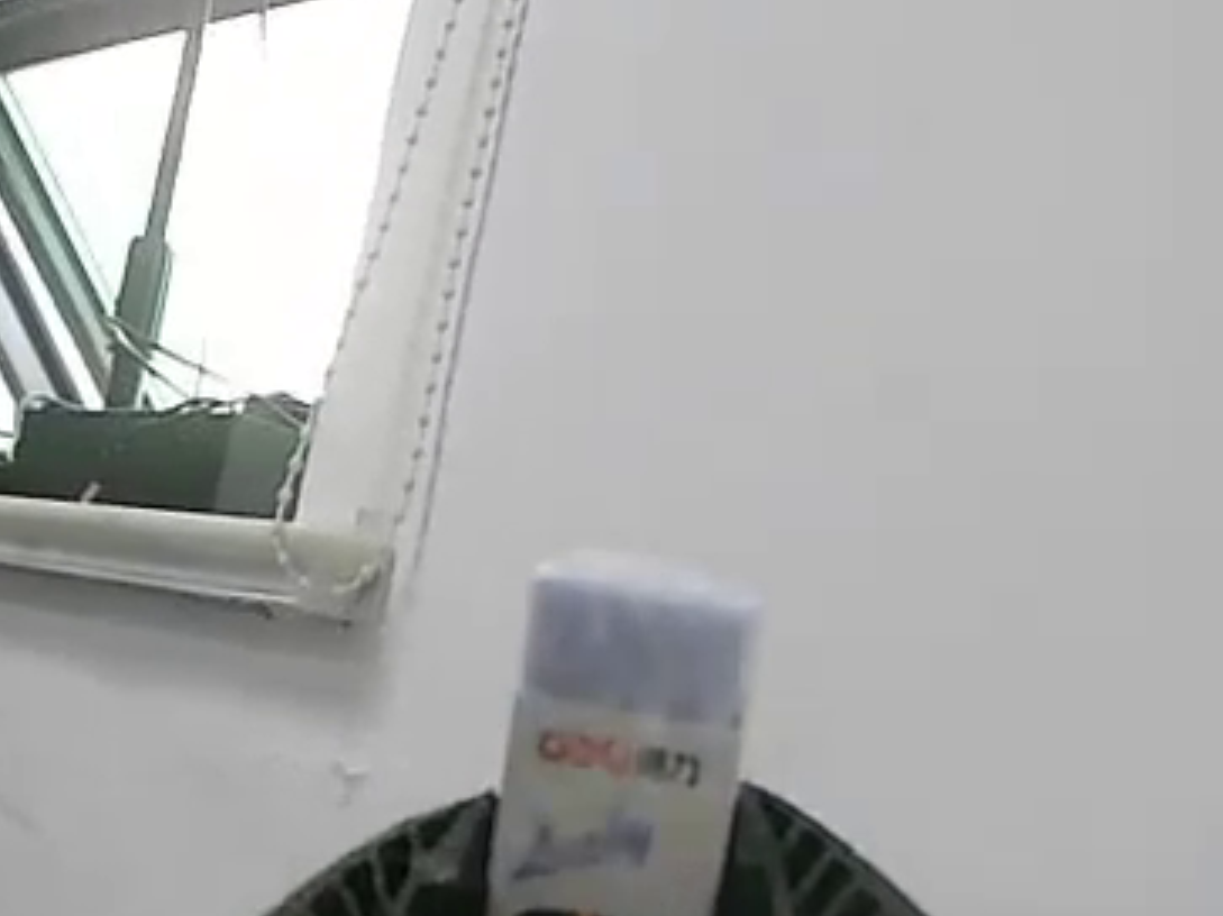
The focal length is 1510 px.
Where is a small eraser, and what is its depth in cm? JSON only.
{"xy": [641, 638], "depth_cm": 11.9}
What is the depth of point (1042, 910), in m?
0.429
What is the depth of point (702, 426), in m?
0.528
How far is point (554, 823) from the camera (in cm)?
11.9
